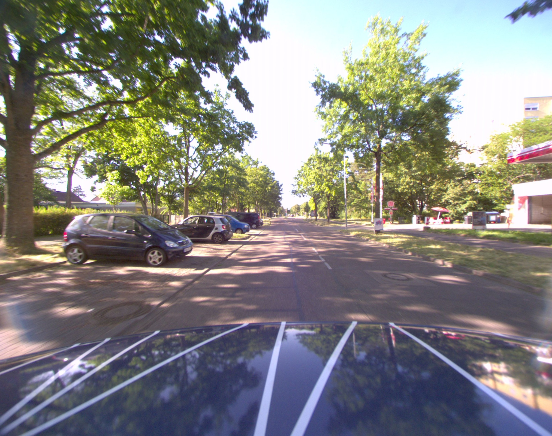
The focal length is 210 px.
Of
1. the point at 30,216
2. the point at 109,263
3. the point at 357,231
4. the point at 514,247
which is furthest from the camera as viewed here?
the point at 357,231

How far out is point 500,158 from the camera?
24.9 metres

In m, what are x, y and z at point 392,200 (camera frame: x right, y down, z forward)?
(17.36, -2.56, 30.55)

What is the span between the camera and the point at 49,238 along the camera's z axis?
14.1 m

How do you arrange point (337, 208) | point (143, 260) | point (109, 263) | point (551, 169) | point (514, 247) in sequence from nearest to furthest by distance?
point (143, 260) → point (109, 263) → point (514, 247) → point (551, 169) → point (337, 208)

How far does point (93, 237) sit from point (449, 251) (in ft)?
41.7

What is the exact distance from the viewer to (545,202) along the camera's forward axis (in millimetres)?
21420

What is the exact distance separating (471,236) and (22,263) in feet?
69.3

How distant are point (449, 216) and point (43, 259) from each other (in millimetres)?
35823

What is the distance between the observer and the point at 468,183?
2663cm

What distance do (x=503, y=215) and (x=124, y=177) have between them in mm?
47193

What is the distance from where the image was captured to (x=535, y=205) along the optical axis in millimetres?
21556

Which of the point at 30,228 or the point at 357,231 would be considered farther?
the point at 357,231

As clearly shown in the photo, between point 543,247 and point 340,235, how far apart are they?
989 centimetres

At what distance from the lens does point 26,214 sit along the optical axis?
7.70 m

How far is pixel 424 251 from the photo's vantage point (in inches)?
337

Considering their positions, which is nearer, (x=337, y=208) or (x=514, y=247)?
(x=514, y=247)

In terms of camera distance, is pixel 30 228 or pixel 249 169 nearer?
pixel 30 228

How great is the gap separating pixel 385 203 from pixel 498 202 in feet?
43.3

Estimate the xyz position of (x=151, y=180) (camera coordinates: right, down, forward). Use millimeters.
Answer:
(-16344, -4984, 28344)

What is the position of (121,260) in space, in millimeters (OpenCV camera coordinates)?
(-4572, 1254, 6457)

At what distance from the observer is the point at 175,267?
278 inches

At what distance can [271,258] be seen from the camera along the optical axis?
317 inches
